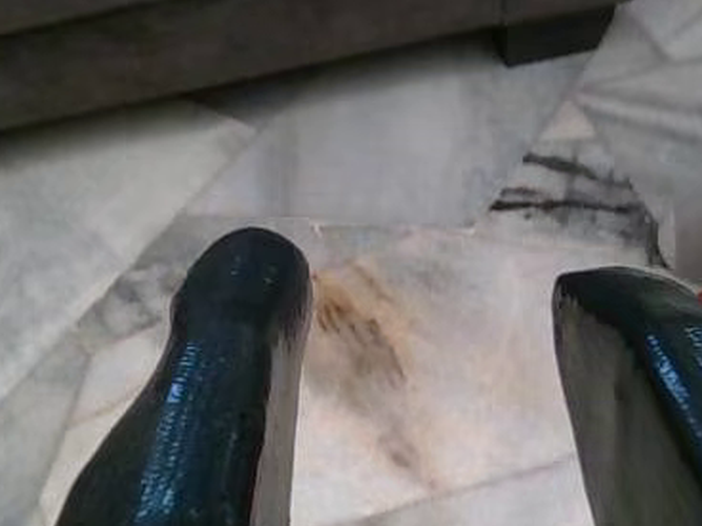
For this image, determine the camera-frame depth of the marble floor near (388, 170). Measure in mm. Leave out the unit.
868
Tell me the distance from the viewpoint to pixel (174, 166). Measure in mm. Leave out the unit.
902
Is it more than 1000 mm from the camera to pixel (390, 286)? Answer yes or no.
No.
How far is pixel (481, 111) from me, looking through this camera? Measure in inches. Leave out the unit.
35.8
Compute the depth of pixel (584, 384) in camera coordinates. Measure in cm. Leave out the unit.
9.4
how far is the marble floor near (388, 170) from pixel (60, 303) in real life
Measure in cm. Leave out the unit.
37.7
